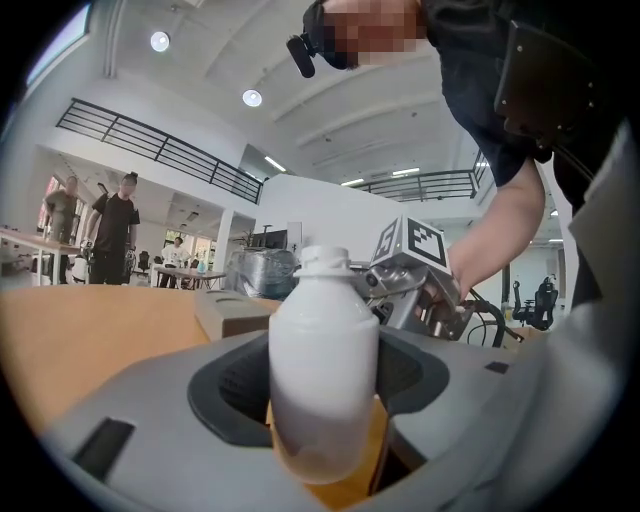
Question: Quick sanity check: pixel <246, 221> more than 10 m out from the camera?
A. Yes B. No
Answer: B

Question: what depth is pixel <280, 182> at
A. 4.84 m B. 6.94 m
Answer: A

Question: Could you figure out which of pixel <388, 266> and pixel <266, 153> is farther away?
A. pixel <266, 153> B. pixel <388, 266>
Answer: A

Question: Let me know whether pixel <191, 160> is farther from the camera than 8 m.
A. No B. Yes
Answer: A

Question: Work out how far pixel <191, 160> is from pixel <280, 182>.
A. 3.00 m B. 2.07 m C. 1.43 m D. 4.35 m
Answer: A

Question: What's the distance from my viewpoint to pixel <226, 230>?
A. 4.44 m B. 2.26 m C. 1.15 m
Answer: A

